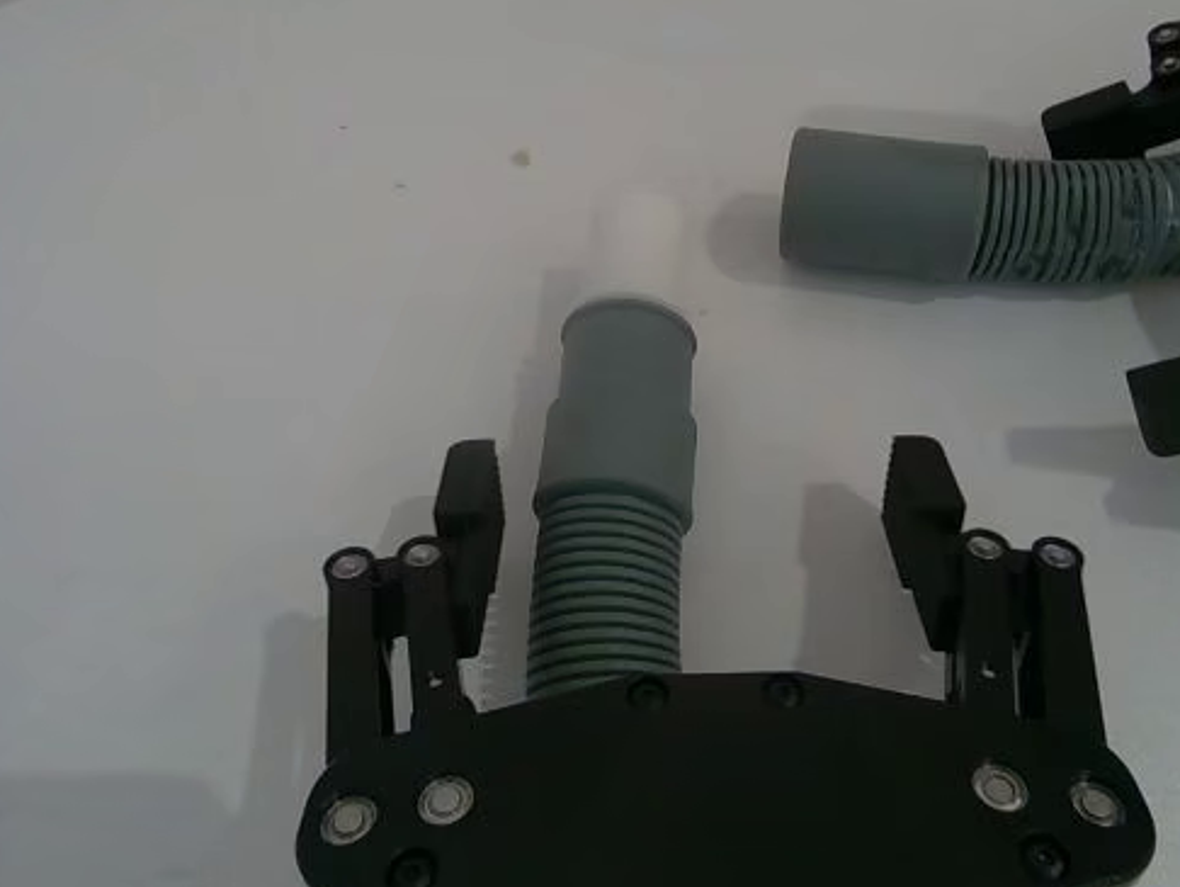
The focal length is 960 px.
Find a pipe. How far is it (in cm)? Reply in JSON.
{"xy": [605, 591], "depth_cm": 14.1}
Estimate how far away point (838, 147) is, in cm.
18.3
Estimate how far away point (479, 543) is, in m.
0.141
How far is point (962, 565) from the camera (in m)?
0.136
